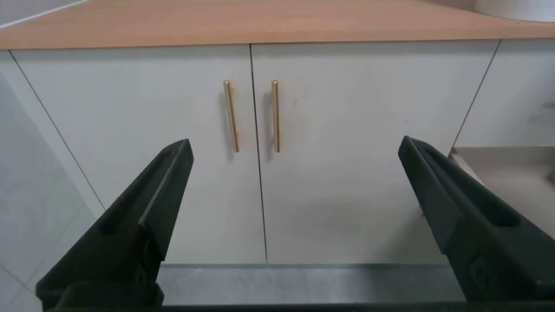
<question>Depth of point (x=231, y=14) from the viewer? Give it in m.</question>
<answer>0.552</answer>
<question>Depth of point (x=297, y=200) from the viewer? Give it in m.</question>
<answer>0.693</answer>
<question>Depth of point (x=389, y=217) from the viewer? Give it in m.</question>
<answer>0.729</answer>
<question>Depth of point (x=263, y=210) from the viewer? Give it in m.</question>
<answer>0.720</answer>
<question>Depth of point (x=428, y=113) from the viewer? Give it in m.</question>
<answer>0.538</answer>
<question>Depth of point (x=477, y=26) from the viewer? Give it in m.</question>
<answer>0.443</answer>
